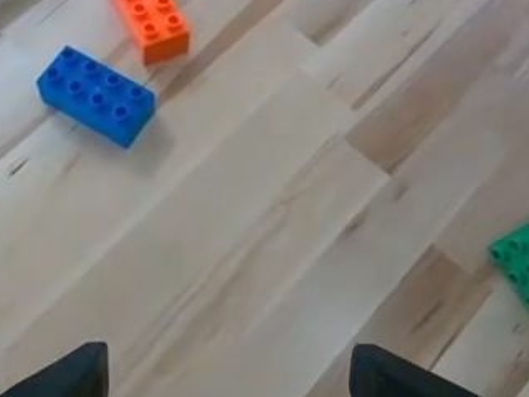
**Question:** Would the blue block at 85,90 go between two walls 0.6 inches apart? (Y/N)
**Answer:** N

